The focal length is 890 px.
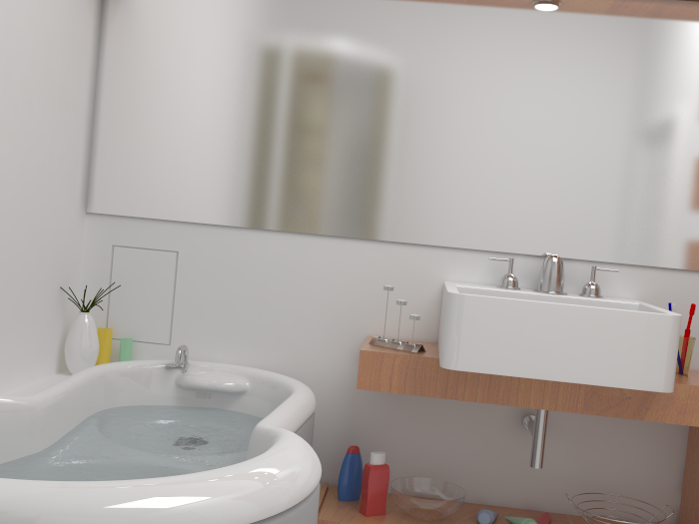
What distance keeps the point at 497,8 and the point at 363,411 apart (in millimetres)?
1449

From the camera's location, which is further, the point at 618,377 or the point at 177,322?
the point at 177,322

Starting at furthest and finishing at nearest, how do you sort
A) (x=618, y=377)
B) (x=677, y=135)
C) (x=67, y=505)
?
(x=677, y=135) > (x=618, y=377) > (x=67, y=505)

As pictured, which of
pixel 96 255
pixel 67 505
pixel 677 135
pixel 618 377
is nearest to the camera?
pixel 67 505

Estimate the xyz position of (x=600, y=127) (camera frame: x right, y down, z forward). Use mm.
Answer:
(841, -451, 2967)

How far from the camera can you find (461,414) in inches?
120

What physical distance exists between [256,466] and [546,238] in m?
1.72

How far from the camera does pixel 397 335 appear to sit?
2.84m

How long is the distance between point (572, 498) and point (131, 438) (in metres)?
1.41

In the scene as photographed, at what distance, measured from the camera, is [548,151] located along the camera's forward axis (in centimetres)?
298

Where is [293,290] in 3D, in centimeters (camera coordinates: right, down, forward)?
(-20, 10, 309)

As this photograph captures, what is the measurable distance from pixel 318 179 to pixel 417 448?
3.27ft

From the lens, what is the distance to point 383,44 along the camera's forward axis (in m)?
3.02

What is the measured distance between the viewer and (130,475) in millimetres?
2138

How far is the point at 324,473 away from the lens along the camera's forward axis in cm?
310

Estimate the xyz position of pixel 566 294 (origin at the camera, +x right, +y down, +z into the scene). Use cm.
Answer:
(71, 11, 290)

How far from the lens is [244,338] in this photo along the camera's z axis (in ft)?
10.2

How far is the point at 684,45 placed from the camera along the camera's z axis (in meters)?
2.94

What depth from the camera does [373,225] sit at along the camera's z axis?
305cm

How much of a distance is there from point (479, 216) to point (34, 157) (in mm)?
1445

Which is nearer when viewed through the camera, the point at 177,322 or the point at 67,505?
the point at 67,505

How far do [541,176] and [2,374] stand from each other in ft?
5.99

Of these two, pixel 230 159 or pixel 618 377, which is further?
pixel 230 159
